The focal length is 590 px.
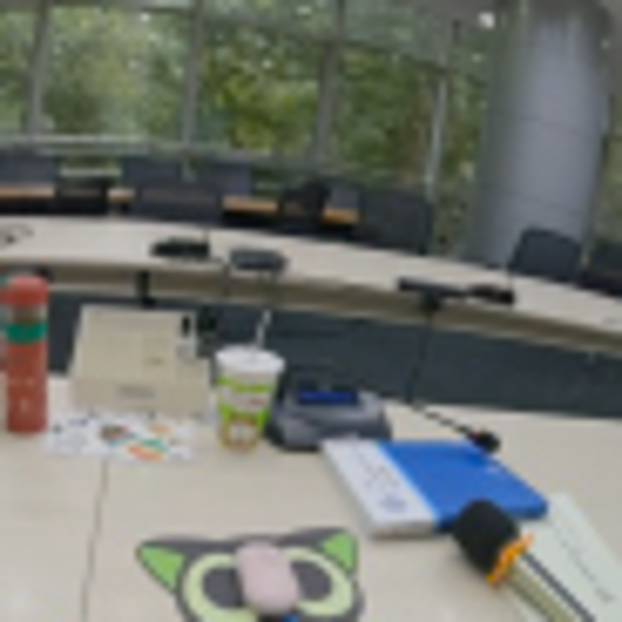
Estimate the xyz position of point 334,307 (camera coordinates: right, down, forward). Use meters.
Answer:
(0.085, -0.016, 2.083)

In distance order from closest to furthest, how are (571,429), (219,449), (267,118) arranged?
(219,449) → (571,429) → (267,118)

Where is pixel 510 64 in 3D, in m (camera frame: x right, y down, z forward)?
(1.581, -1.947, 4.098)

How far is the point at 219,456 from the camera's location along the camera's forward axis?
79.9 cm

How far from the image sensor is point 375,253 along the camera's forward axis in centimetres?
278.0

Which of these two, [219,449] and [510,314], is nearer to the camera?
[219,449]

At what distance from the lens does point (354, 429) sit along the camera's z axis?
2.970 ft

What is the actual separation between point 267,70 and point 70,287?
13.890 ft

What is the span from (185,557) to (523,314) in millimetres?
1930

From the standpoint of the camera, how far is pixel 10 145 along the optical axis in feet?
15.733

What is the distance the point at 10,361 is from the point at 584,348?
2.265 m

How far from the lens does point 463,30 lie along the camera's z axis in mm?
5723

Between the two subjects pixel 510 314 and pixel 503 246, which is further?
pixel 503 246

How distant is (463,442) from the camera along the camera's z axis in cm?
93.5

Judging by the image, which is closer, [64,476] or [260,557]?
[260,557]

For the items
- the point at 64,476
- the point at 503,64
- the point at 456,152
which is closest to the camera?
the point at 64,476

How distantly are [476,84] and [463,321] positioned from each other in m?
4.723

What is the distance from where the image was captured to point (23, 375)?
729 millimetres

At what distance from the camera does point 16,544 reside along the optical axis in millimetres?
533

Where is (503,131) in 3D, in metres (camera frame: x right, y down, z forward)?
(1.495, -1.407, 4.229)

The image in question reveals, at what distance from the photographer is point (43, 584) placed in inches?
19.22

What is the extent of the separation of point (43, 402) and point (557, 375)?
334.6 cm

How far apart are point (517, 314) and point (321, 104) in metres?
4.031
